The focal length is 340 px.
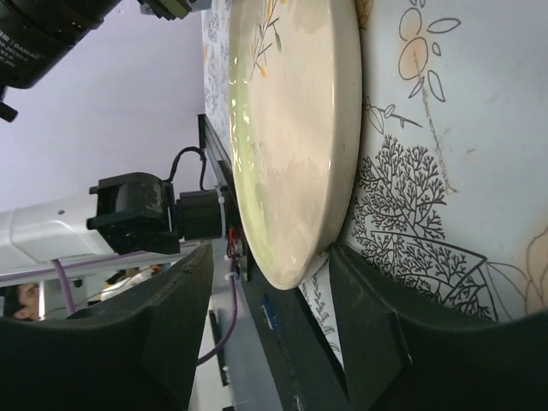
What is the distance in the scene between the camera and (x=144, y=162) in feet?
2.207

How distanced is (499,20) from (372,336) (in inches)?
3.02

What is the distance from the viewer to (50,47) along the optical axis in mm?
211

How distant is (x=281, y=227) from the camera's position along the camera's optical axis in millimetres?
215

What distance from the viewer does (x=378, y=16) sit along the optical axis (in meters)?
0.111

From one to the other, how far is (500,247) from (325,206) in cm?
6.7

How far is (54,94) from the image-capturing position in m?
0.568

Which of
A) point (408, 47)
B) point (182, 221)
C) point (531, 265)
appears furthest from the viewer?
point (182, 221)

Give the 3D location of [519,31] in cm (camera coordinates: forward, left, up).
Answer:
(6.8, -5.0, 3.6)

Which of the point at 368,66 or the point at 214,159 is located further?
the point at 214,159

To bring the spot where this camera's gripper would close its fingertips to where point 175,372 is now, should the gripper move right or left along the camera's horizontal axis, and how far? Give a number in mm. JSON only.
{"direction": "left", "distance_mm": 26}

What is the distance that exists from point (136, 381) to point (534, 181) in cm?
9.1

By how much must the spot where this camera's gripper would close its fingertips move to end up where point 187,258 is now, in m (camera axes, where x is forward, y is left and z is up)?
(-0.026, 0.030, 0.001)

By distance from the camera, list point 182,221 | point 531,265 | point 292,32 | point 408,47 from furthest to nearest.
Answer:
point 182,221, point 292,32, point 408,47, point 531,265

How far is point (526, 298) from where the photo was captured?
0.072 m

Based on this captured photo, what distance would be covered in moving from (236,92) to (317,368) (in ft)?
0.730

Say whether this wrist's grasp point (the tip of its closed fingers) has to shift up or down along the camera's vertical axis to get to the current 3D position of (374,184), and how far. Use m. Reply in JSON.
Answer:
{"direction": "up", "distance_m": 0.028}

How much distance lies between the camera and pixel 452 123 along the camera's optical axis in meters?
0.087

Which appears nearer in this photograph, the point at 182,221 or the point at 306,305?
the point at 306,305

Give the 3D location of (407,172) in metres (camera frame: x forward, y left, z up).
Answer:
(0.106, -0.042, 0.012)

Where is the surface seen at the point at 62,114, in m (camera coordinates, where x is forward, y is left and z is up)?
(0.586, 0.374, 0.167)

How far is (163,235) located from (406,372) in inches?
13.23

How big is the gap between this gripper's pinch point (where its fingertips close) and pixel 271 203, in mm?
82

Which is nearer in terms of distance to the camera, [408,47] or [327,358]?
[408,47]

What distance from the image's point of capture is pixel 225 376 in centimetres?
78.0

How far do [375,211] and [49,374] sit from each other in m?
0.106

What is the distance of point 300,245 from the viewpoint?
185mm
